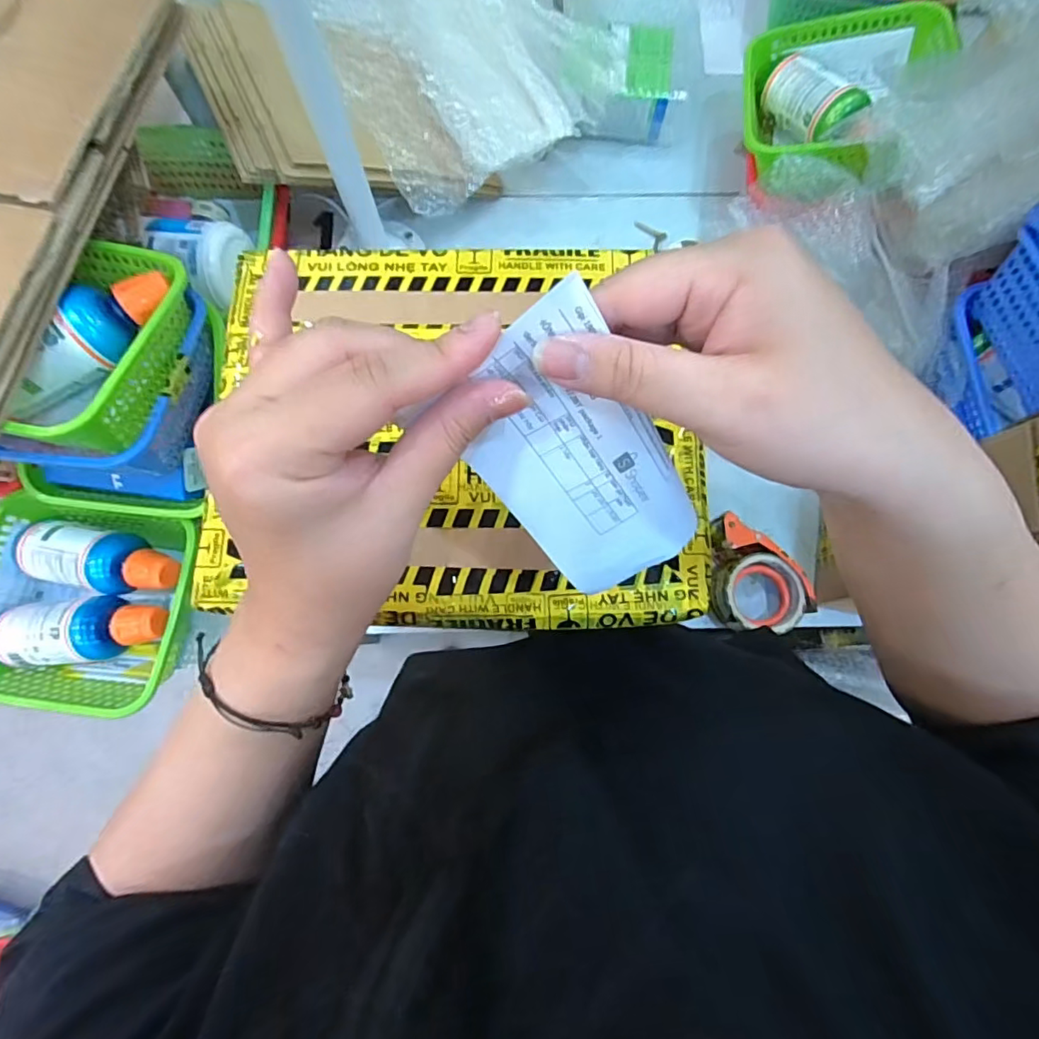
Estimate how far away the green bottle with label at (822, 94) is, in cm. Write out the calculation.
Edges: (776, 64), (860, 112)
Actual size ≈ 11.8 cm
Apparent size = √((860 - 776)² + (112 - 64)²) = 97 px
Focal length ≈ 550 px
Distance from the camera = focal length × actual size / apparent size = 550 × 11.8 / 97 = 66.9 cm
